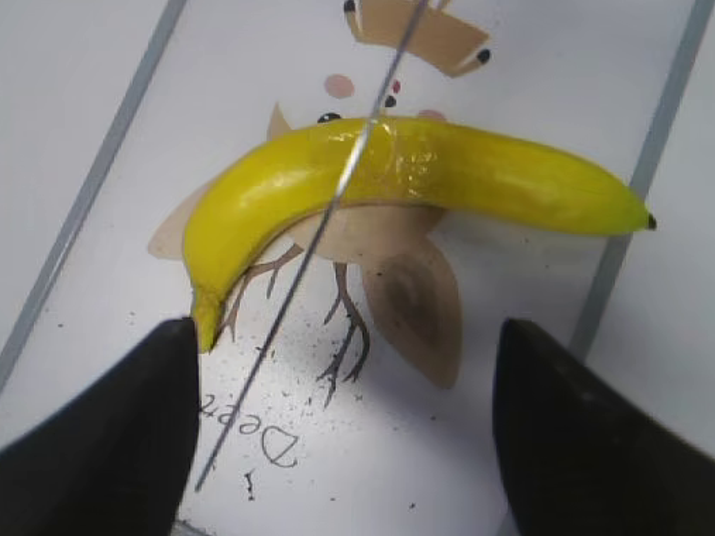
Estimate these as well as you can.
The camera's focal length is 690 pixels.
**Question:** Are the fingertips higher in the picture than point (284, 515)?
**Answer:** Yes

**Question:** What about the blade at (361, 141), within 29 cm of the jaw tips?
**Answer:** Yes

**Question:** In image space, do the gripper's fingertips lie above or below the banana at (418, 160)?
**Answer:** Below

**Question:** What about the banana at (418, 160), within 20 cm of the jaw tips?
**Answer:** Yes

